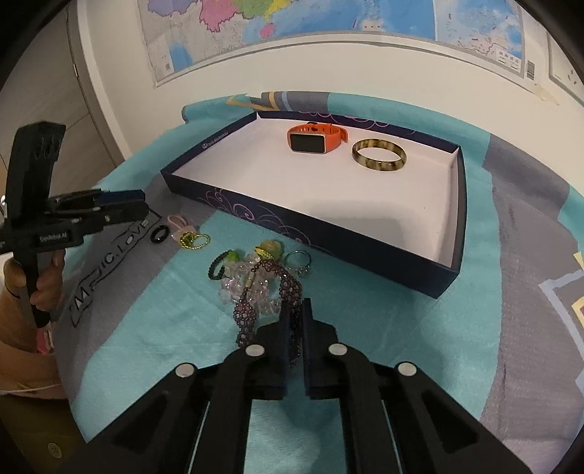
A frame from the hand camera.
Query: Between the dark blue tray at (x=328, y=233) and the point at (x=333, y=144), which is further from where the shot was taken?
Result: point at (x=333, y=144)
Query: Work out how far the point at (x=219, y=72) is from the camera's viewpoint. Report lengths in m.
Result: 0.365
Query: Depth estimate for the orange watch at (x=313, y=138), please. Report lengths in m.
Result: 0.224
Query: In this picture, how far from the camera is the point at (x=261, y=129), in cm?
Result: 30.5
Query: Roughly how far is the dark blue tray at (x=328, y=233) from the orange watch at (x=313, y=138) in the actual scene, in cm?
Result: 14.5
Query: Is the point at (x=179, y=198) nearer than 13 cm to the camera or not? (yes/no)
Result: No
